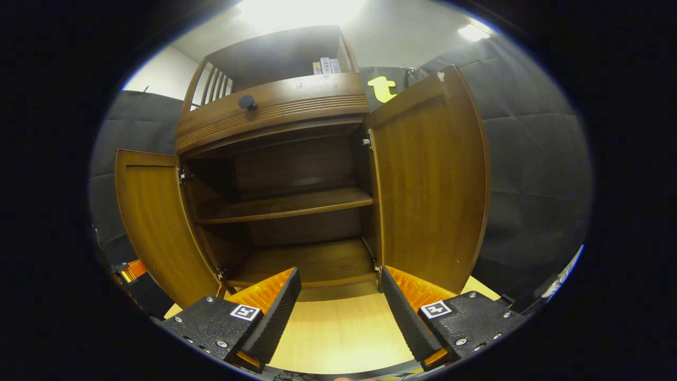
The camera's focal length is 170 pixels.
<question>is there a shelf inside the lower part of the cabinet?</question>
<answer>yes, there is</answer>
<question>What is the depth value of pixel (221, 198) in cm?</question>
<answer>55.6 cm</answer>
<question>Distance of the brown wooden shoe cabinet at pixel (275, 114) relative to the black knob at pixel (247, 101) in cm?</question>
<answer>7.3 cm</answer>
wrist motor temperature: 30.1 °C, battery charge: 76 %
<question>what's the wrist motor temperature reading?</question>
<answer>the wrist motor is at 30.1 °c.</answer>
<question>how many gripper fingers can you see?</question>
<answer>two fingers</answer>
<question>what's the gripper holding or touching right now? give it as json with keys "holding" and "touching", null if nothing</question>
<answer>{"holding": null, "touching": null}</answer>
